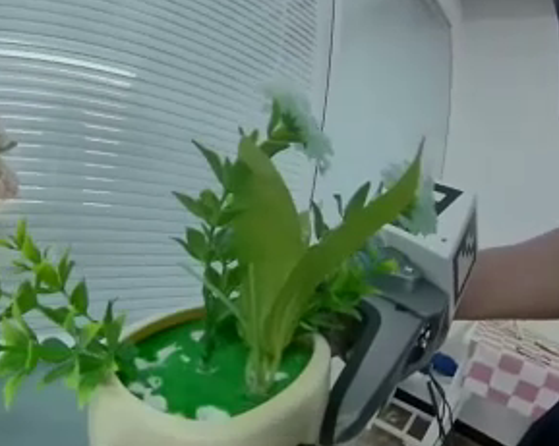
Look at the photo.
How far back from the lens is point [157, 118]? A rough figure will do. ~19 inches.
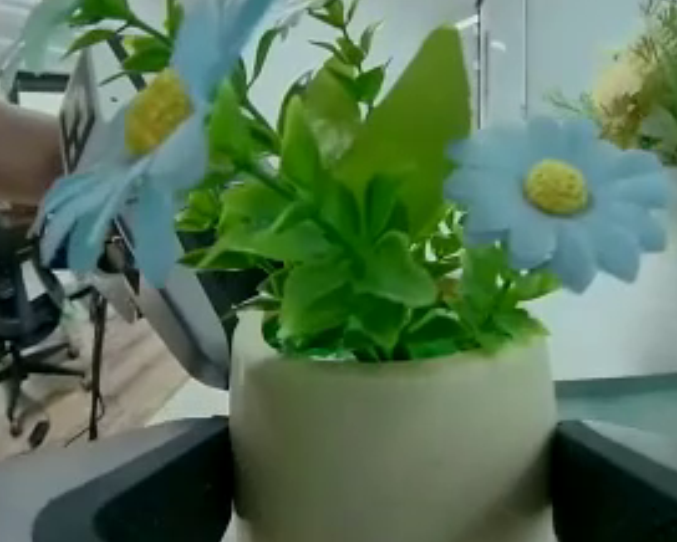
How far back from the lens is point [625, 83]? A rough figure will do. ~8 inches.
